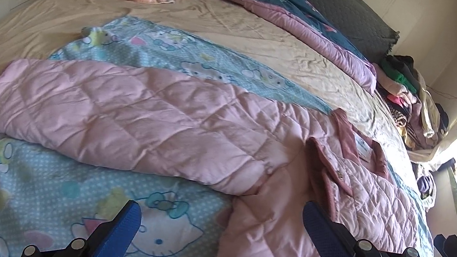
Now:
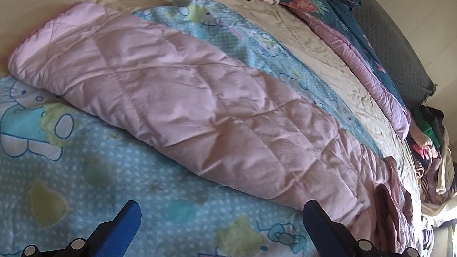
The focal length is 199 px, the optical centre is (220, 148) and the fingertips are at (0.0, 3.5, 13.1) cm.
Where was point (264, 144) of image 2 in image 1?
[120, 127]
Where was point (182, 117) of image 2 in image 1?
[63, 125]
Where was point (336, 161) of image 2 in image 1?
[223, 125]
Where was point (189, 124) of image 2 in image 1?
[67, 128]
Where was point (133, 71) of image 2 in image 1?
[37, 104]
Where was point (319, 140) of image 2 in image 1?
[200, 110]
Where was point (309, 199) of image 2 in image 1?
[165, 164]
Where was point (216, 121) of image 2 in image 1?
[88, 120]
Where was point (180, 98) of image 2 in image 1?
[61, 113]
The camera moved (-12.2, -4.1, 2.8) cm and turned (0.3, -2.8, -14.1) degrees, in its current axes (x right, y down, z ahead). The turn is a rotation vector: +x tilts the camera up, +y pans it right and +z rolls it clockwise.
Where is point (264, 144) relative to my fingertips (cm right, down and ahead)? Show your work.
Same point in image 1: (120, 127)
Lens distortion: too large to triangulate
Depth ≈ 16.5 cm
Right of the camera = (x - centre x) × depth / focal length = (264 - 220) × 16.5 / 199 = 3.6 cm
Down from the camera = (y - centre y) × depth / focal length = (144 - 148) × 16.5 / 199 = -0.3 cm
Offset = (right, down, depth) - fingertips = (3.6, -0.3, 16.5) - (0.0, 3.5, 13.1) = (3.6, -3.8, 3.4) cm
Between the fingers? no
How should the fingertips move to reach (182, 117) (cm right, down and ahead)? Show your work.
Same point in image 1: (63, 125)
Lens distortion: too large to triangulate
Depth ≈ 14.4 cm
Right of the camera = (x - centre x) × depth / focal length = (182 - 220) × 14.4 / 199 = -2.7 cm
Down from the camera = (y - centre y) × depth / focal length = (117 - 148) × 14.4 / 199 = -2.2 cm
Offset = (right, down, depth) - fingertips = (-2.7, -2.2, 14.4) - (0.0, 3.5, 13.1) = (-2.7, -5.7, 1.3) cm
Between the fingers? no
